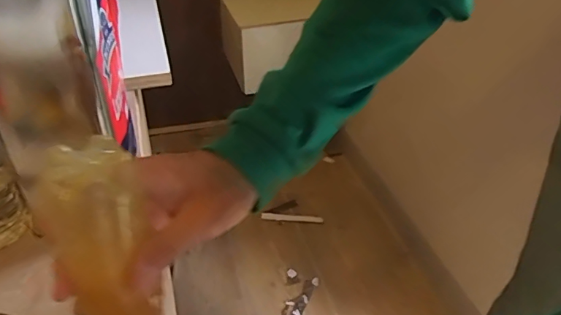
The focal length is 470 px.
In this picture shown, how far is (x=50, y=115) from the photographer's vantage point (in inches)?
23.26

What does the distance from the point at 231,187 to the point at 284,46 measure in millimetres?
1171

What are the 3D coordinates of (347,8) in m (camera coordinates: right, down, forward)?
(0.049, -0.111, 0.364)

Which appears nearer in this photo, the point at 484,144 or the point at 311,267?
the point at 484,144

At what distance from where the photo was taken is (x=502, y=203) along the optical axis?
88.2 cm

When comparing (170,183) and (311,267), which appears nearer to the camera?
(170,183)

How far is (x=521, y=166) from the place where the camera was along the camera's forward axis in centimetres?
87.1

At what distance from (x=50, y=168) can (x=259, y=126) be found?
157mm

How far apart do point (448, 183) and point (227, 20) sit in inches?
37.61

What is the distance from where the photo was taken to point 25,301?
377 millimetres

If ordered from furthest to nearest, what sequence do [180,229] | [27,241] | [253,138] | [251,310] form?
1. [251,310]
2. [27,241]
3. [253,138]
4. [180,229]

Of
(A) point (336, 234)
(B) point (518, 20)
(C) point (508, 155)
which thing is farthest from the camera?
(A) point (336, 234)

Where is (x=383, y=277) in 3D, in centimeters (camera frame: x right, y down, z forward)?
(26.3, 31.1, 124.5)

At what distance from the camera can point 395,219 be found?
1.34m

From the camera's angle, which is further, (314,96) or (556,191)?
(556,191)

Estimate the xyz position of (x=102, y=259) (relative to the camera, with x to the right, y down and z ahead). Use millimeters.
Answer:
(-97, 55, 246)

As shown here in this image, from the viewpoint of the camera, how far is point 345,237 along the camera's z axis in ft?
4.29

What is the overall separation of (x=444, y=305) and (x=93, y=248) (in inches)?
40.48

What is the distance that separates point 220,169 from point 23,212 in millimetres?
246

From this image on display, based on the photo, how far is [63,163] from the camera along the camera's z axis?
22.9cm

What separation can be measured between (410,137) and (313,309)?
0.48 meters

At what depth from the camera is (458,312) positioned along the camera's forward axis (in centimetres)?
108.3

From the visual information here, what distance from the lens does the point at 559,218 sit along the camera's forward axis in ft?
1.63
